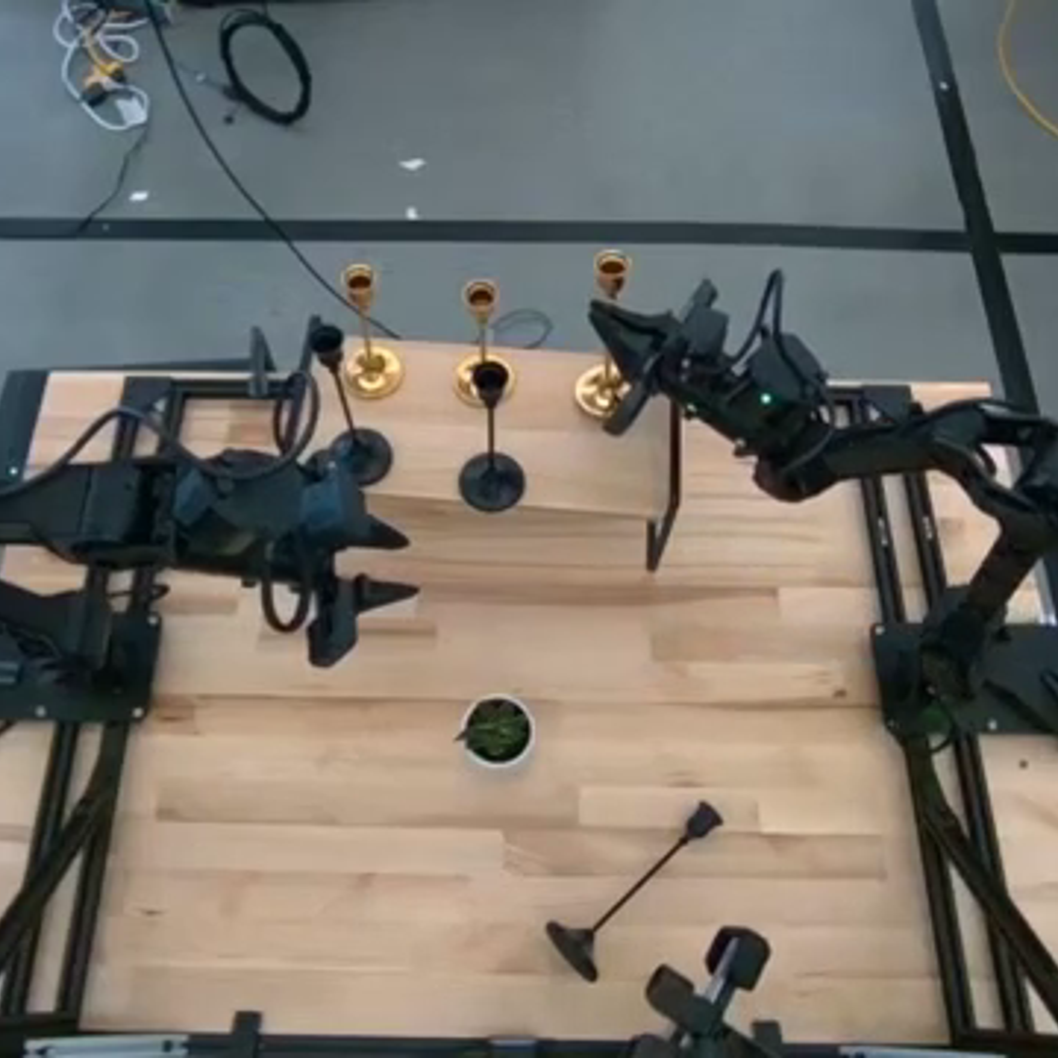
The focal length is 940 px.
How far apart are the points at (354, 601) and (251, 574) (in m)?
0.082
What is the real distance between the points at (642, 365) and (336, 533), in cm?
36.7
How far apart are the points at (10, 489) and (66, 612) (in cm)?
26.1
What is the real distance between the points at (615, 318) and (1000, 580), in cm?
42.4
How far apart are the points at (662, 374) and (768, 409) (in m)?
0.111
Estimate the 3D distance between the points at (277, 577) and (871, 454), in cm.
51.3
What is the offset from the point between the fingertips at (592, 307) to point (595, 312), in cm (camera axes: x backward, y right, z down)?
0.7, 0.2, 0.8
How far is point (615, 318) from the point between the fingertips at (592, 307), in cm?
2.6
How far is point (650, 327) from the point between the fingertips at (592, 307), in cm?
6.3
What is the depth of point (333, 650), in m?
0.718
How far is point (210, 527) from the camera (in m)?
0.654
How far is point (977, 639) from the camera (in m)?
0.885
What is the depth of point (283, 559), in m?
0.729
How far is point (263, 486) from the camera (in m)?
0.649
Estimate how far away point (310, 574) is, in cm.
74.6
